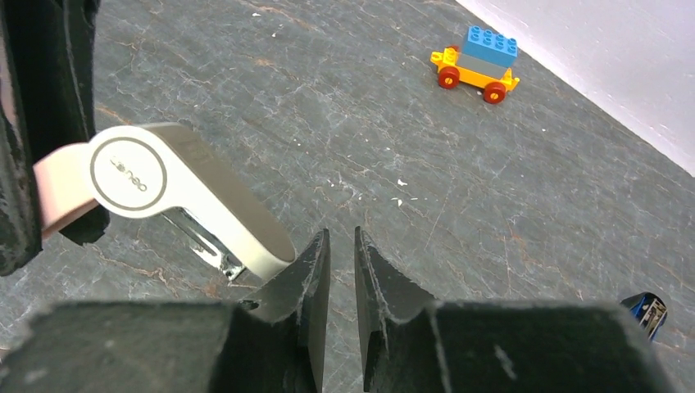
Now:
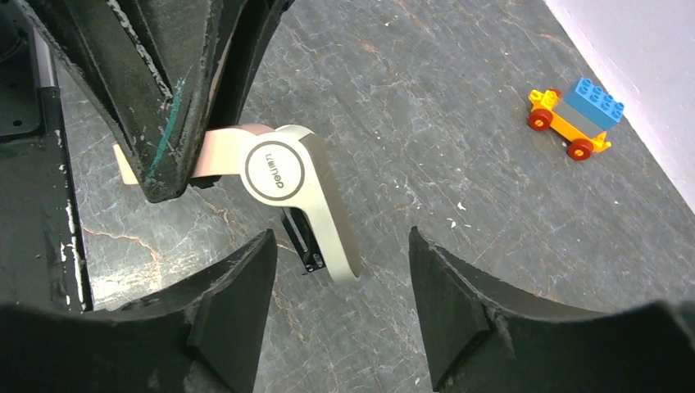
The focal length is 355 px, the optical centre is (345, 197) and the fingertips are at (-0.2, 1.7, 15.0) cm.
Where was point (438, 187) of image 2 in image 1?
[374, 172]
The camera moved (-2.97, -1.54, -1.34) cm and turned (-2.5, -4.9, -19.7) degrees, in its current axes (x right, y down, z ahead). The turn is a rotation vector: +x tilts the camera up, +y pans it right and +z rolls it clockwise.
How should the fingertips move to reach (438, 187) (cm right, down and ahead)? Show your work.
Same point in image 1: (374, 172)
Lens distortion: small
Corrected for the turn = (374, 172) rotated by (2.5, 4.9, 19.7) degrees = (414, 173)
Shift in x = 414 - 438 = -24 px
Pixels from centre = 414 - 345 = 69 px
Depth = (focal length × move right - pixels from centre × move ahead) / shift = (355 × (-2.97) - 69 × (-1.34)) / (-24) = (-1054.35 - (-92.46)) / (-24) = -961.89 / (-24) = 40.1 cm
Right of the camera = (x - centre x) × depth / focal length = (438 - 345) × 40.1 / 355 = 10.5 cm
Down from the camera = (y - centre y) × depth / focal length = (187 - 197) × 40.1 / 355 = -1.1 cm
From the fingertips = (right, down, depth) - fingertips = (10.5, -1.1, 40.1) - (-0.2, 1.7, 15.0) = (10.7, -2.8, 25.1) cm
Between the fingers? no
